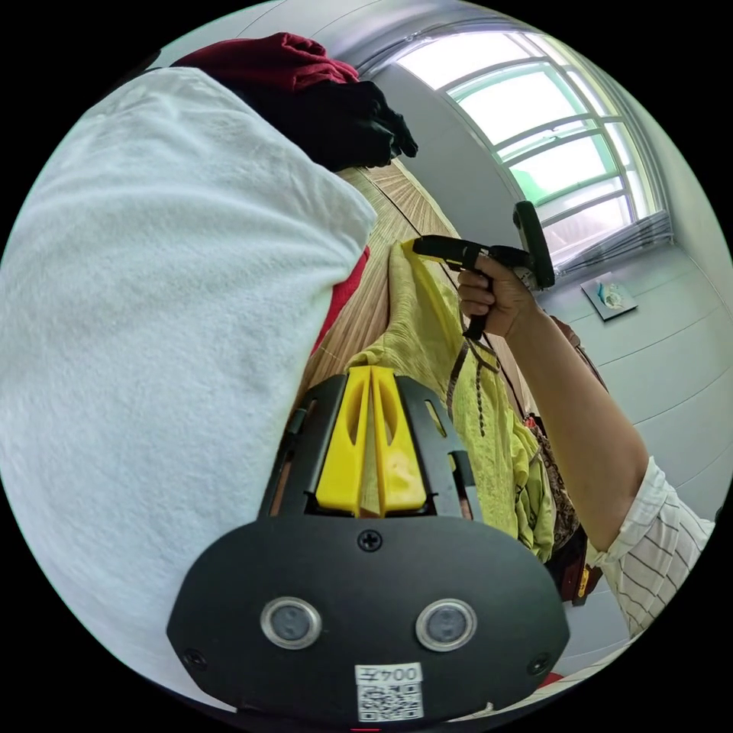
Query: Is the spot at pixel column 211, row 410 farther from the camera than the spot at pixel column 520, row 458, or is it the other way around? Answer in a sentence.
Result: Checking the spot at pixel column 211, row 410 against the spot at pixel column 520, row 458, the farther from the camera turns out to be the spot at pixel column 520, row 458.
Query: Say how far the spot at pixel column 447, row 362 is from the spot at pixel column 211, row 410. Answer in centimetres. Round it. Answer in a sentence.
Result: A straight line from the spot at pixel column 447, row 362 to the spot at pixel column 211, row 410 would be 36 cm long.
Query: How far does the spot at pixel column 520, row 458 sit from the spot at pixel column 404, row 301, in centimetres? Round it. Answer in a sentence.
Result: The spot at pixel column 404, row 301 and the spot at pixel column 520, row 458 sit about 68 cm from each other.
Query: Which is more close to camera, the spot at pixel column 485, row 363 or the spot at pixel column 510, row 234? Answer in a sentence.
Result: Out of the spot at pixel column 485, row 363 and the spot at pixel column 510, row 234, closest to the camera is the spot at pixel column 485, row 363.
